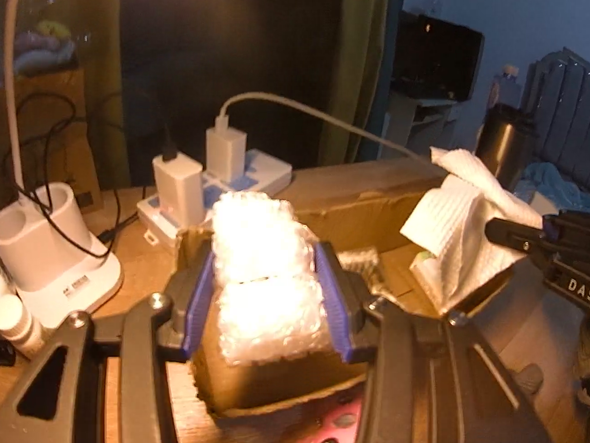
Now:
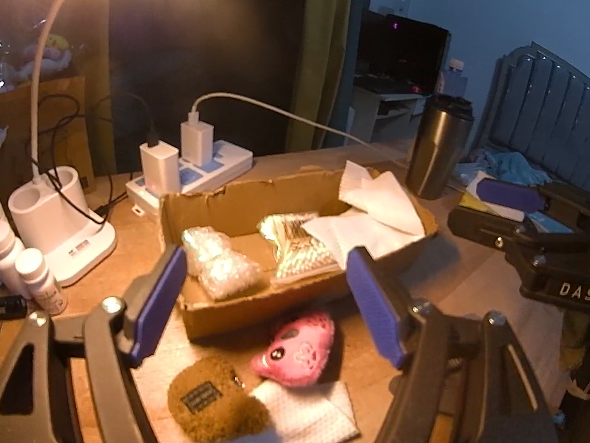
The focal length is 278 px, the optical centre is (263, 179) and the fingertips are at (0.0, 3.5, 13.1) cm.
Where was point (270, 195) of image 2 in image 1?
[321, 229]
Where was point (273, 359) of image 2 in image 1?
out of view
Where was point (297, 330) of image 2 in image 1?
[353, 416]
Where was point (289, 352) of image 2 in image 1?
out of view
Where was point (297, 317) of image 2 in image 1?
[353, 398]
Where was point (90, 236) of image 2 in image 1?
[90, 271]
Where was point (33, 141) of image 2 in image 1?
[14, 155]
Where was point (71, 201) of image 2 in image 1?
[63, 231]
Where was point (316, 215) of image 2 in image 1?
[374, 254]
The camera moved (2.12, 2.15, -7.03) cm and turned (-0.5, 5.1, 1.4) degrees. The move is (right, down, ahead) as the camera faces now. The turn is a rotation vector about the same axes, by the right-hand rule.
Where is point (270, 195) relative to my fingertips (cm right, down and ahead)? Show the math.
Same point in image 1: (321, 229)
Lens distortion: small
Corrected for the turn = (321, 229) rotated by (0.5, -5.1, -1.4) degrees = (297, 225)
Parallax in y = 225 − 195 = 30 px
Pixels from centre = 225 − 179 = 46 px
Depth = (focal length × move down − pixels from centre × move ahead) / parallax = (278 × 2.15 − 46 × (-7.03)) / 30 = (597.7 − (-323.38)) / 30 = 921.08 / 30 = 30.7 cm
Right of the camera = (x − centre x) × depth / focal length = (270 − 263) × 30.7 / 278 = 0.8 cm
Down from the camera = (y − centre y) × depth / focal length = (195 − 179) × 30.7 / 278 = 1.8 cm
Offset = (right, down, depth) − fingertips = (0.8, 1.8, 30.7) − (0.0, 3.5, 13.1) = (0.8, -1.7, 17.6) cm
Is that point where the fingertips would close? no
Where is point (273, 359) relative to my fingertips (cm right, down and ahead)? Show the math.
Same point in image 1: out of view, so can't triangulate
Estimated depth ≈ 17.0 cm
Right of the camera ≈ 0.7 cm
Down from the camera ≈ 12.9 cm
Offset = (right, down, depth) − fingertips = (0.7, 12.9, 17.0) − (0.0, 3.5, 13.1) = (0.7, 9.4, 3.9) cm
Is that point where the fingertips would close? no
